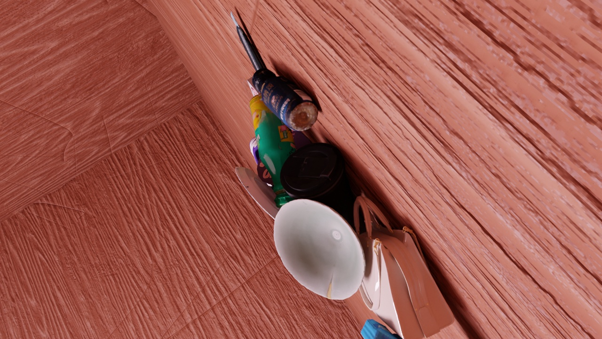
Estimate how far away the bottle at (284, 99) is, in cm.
68.8
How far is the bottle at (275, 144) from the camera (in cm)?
78.6
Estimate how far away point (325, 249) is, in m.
0.653
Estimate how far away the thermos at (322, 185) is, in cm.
75.2
